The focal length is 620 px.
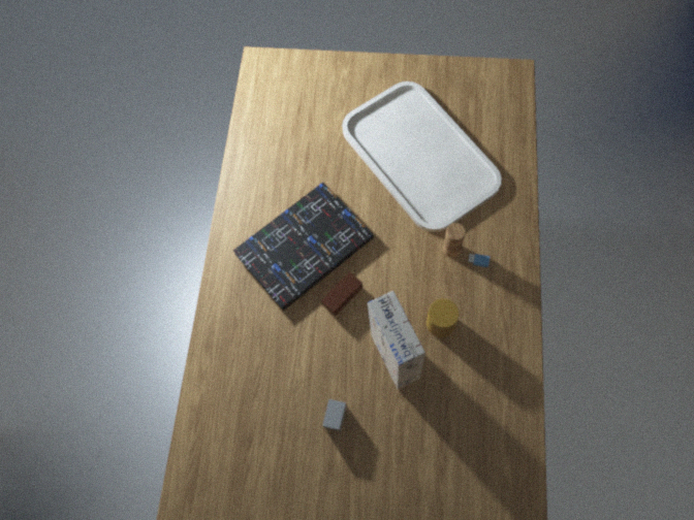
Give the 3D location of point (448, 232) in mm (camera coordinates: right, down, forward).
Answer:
(158, -43, 963)

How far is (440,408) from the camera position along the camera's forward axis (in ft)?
3.07

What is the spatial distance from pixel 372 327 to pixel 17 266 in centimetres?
148.3

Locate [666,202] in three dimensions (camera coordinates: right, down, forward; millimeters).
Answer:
(999, -179, 1895)

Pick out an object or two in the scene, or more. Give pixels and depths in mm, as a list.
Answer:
- block (342, 293): 989 mm
- box (396, 339): 804 mm
- cylinder (442, 318): 927 mm

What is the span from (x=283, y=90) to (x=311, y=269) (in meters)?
0.37

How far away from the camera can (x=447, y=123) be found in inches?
43.97

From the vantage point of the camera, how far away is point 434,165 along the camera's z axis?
108.9 centimetres

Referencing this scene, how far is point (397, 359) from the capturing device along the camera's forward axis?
79.4cm

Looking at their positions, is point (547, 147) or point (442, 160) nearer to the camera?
point (442, 160)

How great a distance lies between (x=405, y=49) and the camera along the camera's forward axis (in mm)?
2180

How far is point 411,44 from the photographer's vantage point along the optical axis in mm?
2185

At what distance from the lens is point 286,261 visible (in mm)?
1025

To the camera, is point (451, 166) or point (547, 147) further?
point (547, 147)

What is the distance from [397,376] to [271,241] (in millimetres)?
324

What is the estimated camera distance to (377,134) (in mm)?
1120

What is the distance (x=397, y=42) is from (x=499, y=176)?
129.4cm
